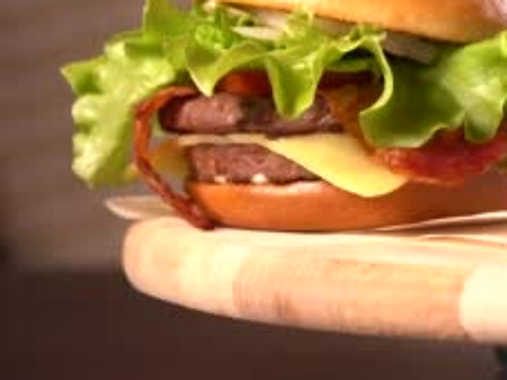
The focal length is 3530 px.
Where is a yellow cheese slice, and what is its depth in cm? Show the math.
Location: (320, 159)
Edges: (182, 137), (405, 179)
Apparent size = sqrt((405 - 182)**2 + (179 - 137)**2) = 227 px
Real size ~ 5.8 cm
Depth = focal length * real size / apparent size = 3530 * 5.8 / 227 = 90.2 cm
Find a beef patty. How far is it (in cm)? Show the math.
Location: (244, 117)
Edges: (161, 112), (338, 119)
Apparent size = sqrt((338 - 161)**2 + (119 - 112)**2) = 177 px
Real size ~ 4.6 cm
Depth = focal length * real size / apparent size = 3530 * 4.6 / 177 = 91.7 cm
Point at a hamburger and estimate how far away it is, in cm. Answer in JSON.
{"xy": [336, 88], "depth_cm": 91.1}
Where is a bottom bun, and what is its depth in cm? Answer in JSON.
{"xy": [378, 209], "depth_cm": 90.0}
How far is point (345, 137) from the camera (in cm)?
91.1
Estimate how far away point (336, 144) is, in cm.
90.8
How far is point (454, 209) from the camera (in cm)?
91.1
